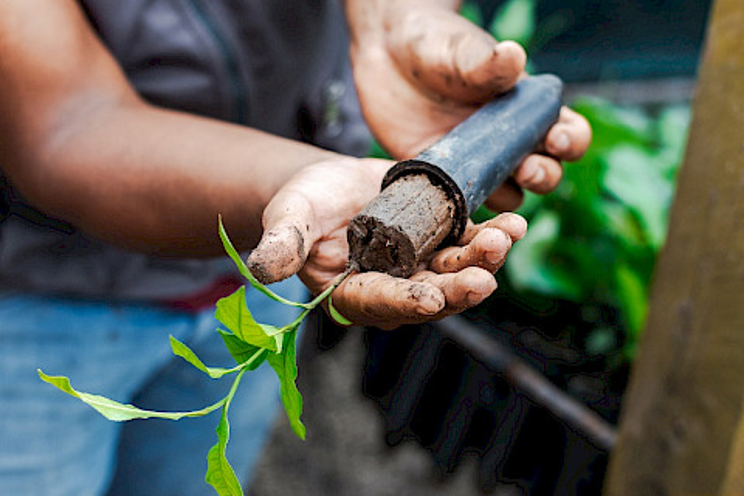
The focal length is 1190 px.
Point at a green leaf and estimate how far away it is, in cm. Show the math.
Position in the image: (120, 408)
Edge pixels: (39, 375), (213, 411)
Span in the image = √((213 - 39)² + (411 - 375)²) = 178 px
Actual span ≈ 8.0 cm
Distance = focal length × actual span / span in the image = 1190 × 8.0 / 178 = 53.5 cm
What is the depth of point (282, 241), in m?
0.553
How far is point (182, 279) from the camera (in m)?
0.761
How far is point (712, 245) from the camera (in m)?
0.731
